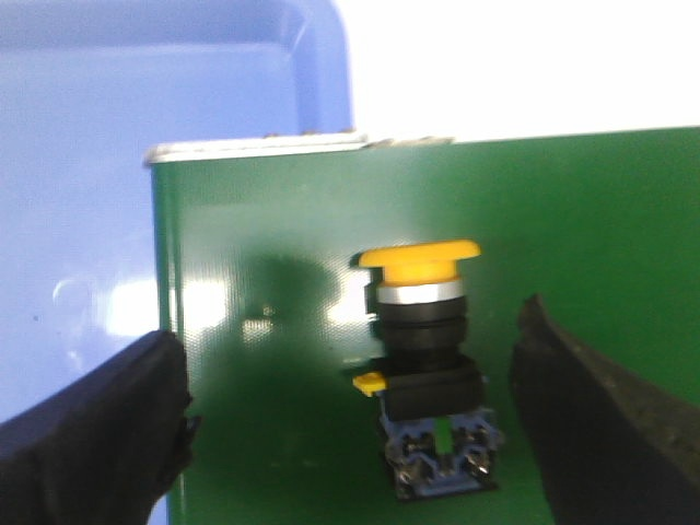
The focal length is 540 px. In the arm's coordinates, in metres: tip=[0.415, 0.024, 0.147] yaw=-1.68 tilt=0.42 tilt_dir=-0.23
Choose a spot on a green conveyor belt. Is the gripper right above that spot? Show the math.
Green conveyor belt: pixel (272, 438)
Spot straight below the gripper: (334, 354)
Gap right in the image ≈ -0.018 m
Gap up in the image ≈ -0.025 m
Image right, in the arm's axes = (cos(yaw), sin(yaw)) = (cos(-1.68), sin(-1.68)) = (-0.109, -0.994)
Image up, in the arm's axes = (-sin(yaw), cos(yaw)) = (0.994, -0.109)
Move = gap right * image right + gap up * image up = -0.018 * (-0.109, -0.994) + (-0.025) * (0.994, -0.109) = (-0.023, 0.021) m
New position = tip + move = (0.415, 0.024) + (-0.023, 0.021) = (0.392, 0.045) m
Distance to move = sqrt((-0.023)^2 + 0.021^2) = 0.031 m
Lined up (within 0.02 m)? 0.031 >= 0.02, so no
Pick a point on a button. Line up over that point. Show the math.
Button: pixel (421, 328)
Spot straight below the gripper: (334, 354)
Gap right in the image ≈ 0.025 m
Gap up in the image ≈ 0.011 m
Image right, in the arm's axes = (cos(yaw), sin(yaw)) = (cos(-1.68), sin(-1.68)) = (-0.109, -0.994)
Image up, in the arm's axes = (-sin(yaw), cos(yaw)) = (0.994, -0.109)
Move = gap right * image right + gap up * image up = 0.025 * (-0.109, -0.994) + 0.011 * (0.994, -0.109) = (0.008, -0.026) m
New position = tip + move = (0.415, 0.024) + (0.008, -0.026) = (0.423, -0.002) m
Distance to move = sqrt(0.008^2 + (-0.026)^2) = 0.027 m
Already lined up (within 0.02 m)? 0.027 >= 0.02, so no
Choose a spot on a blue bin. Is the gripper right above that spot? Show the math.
Blue bin: pixel (78, 163)
Spot straight below the gripper: (334, 354)
Gap right in the image ≈ -0.111 m
Gap up in the image ≈ 0.071 m
Image right, in the arm's axes = (cos(yaw), sin(yaw)) = (cos(-1.68), sin(-1.68)) = (-0.109, -0.994)
Image up, in the arm's axes = (-sin(yaw), cos(yaw)) = (0.994, -0.109)
Move = gap right * image right + gap up * image up = -0.111 * (-0.109, -0.994) + 0.071 * (0.994, -0.109) = (0.083, 0.103) m
New position = tip + move = (0.415, 0.024) + (0.083, 0.103) = (0.498, 0.127) m
Distance to move = sqrt(0.083^2 + 0.103^2) = 0.132 m
Lined up (within 0.02 m)? 0.132 >= 0.02, so no
